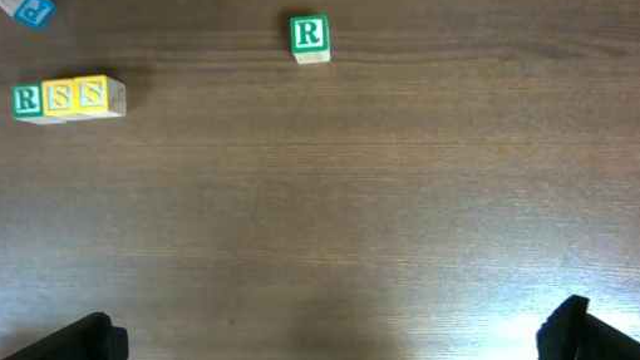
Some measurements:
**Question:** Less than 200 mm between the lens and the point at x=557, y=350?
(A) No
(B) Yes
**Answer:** (B) Yes

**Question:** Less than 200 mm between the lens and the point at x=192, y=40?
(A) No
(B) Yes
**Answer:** (A) No

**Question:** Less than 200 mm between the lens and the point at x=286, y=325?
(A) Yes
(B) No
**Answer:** (B) No

